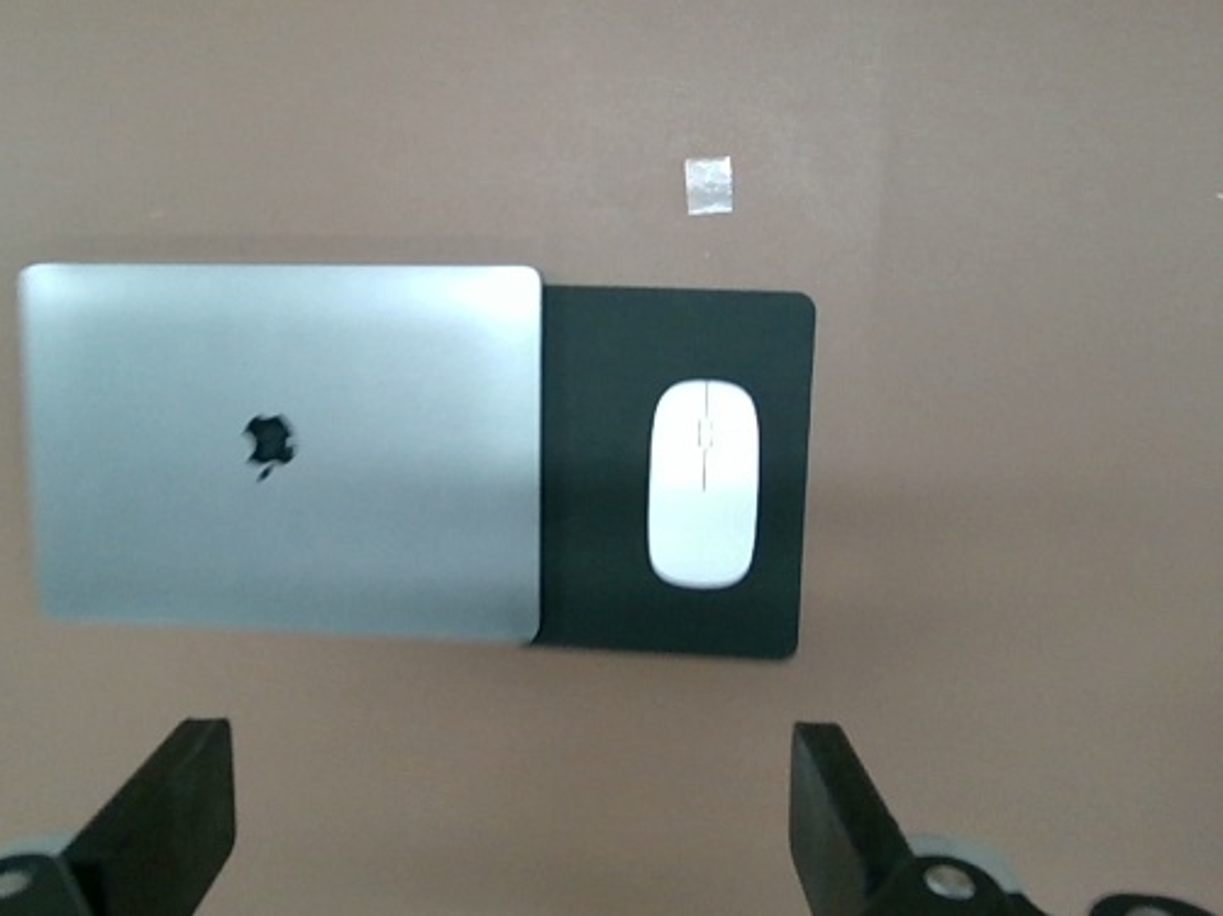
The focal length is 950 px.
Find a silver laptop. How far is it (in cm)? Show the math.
Position in the image: (277, 448)
Endpoints: (31, 450), (539, 454)
Span in pixels = sqrt((539 - 31)^2 + (454 - 450)^2) = 508 px
True span: about 30.2 cm
Depth = focal length * true span / span in pixels = 950 * 30.2 / 508 = 56.5 cm
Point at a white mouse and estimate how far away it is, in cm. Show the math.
Position in the image: (704, 462)
Endpoints: (700, 588), (707, 383)
Span in pixels = sqrt((707 - 700)^2 + (588 - 383)^2) = 205 px
True span: about 11.5 cm
Depth = focal length * true span / span in pixels = 950 * 11.5 / 205 = 53.3 cm
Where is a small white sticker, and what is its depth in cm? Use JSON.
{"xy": [709, 179], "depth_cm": 50.9}
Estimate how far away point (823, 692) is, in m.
0.53
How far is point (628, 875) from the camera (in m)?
0.55
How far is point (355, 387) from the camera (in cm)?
53.0
